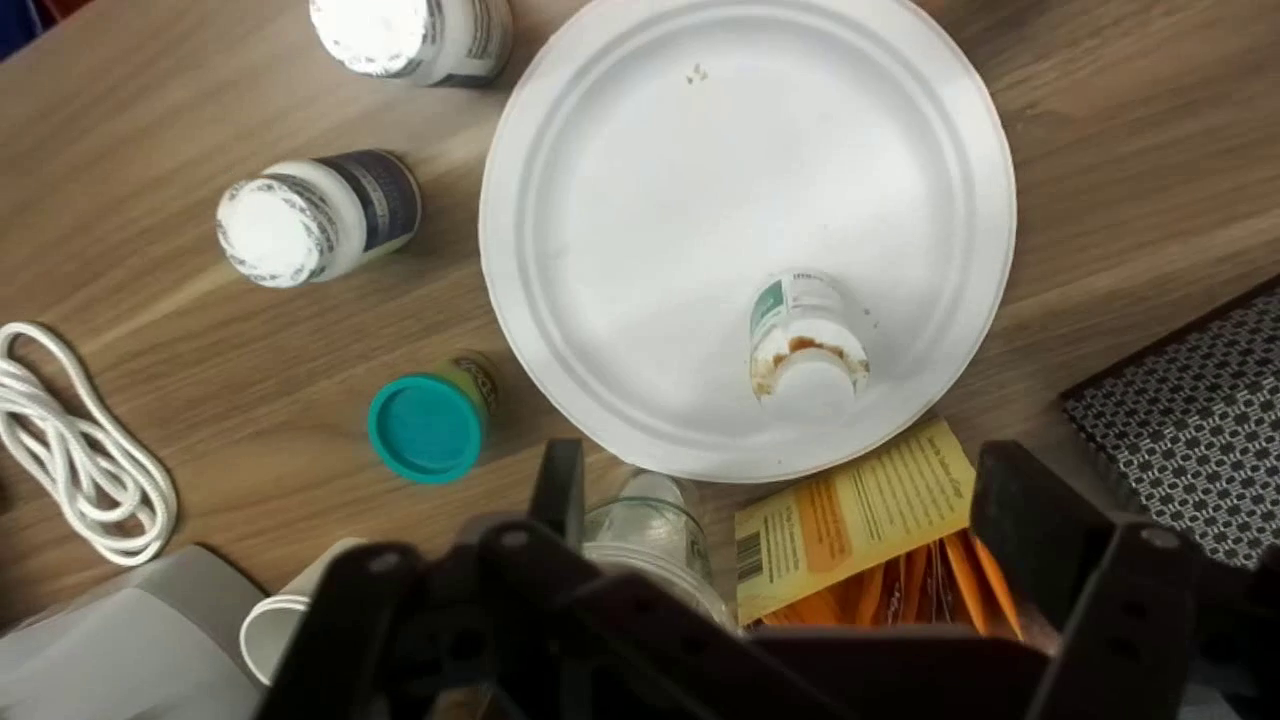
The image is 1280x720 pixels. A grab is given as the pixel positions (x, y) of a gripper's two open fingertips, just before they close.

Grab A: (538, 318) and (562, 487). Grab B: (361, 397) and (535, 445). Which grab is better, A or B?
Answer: B

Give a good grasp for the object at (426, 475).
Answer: [[390, 351], [509, 452]]

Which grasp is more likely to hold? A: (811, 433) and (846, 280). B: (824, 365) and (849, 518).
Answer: A

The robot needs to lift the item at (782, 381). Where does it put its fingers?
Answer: [[710, 355], [907, 353]]

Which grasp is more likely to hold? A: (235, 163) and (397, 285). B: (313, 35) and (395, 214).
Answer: A

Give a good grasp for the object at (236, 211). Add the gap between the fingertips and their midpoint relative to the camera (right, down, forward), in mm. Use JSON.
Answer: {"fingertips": [[281, 132], [353, 298]], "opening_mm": 67, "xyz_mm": [-127, -57, 287]}

